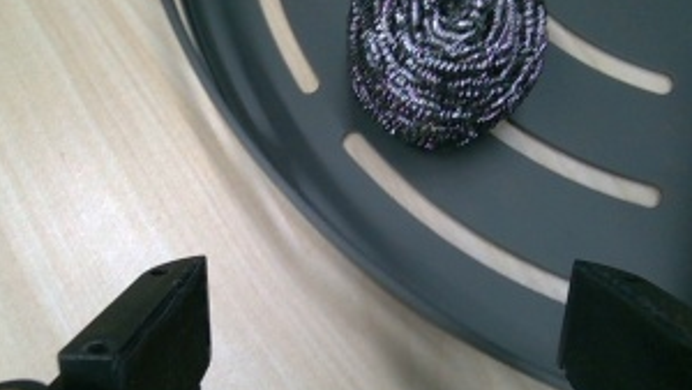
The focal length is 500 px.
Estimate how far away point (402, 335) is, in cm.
17.1
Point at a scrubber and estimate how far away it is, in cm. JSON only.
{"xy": [448, 51], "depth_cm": 14.3}
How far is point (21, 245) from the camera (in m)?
0.188
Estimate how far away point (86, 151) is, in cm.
19.0
